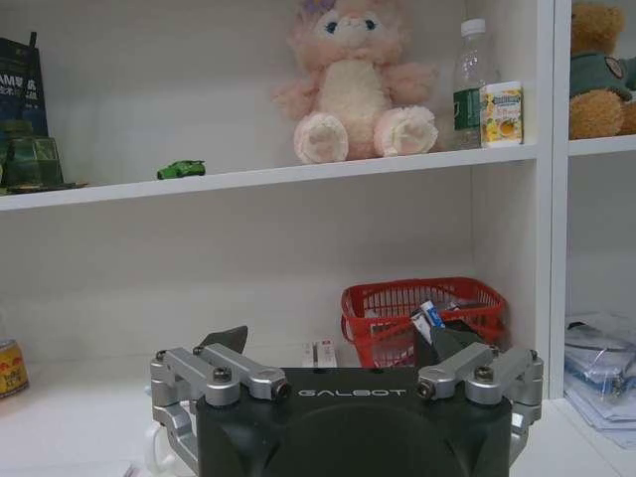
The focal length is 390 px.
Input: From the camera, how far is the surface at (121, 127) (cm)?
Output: Measured from the camera, the surface at (121, 127) is 72.3cm away.
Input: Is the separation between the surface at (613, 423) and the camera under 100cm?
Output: Yep.
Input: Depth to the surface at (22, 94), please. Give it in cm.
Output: The depth of the surface at (22, 94) is 66.3cm.
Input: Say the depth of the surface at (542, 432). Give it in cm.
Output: The range from the camera to the surface at (542, 432) is 47.6cm.
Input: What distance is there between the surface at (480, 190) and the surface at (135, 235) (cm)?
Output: The surface at (480, 190) and the surface at (135, 235) sit about 64.7cm from each other.
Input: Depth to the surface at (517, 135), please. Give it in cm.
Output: The image puts the surface at (517, 135) at a depth of 50.0cm.
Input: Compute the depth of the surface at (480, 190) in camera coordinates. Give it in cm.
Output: The estimated depth of the surface at (480, 190) from the camera is 67.6cm.
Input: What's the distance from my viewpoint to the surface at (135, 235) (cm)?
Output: Along the camera's viewing axis, the surface at (135, 235) is 76.0cm out.
